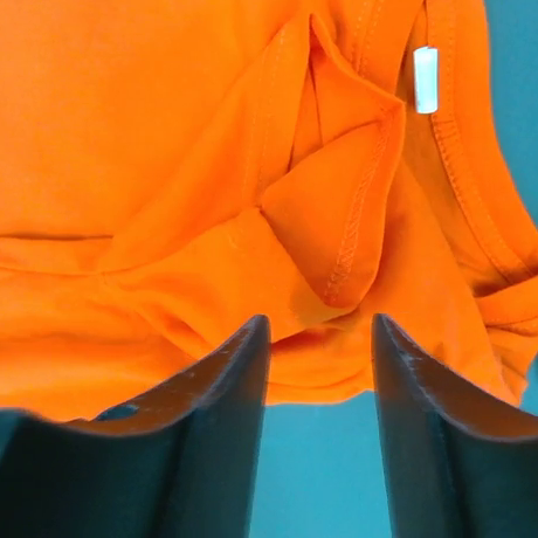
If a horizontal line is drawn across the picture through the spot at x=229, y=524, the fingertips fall above it.
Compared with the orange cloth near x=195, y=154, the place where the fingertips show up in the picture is lower.
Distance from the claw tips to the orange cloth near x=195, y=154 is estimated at 0.103 m.
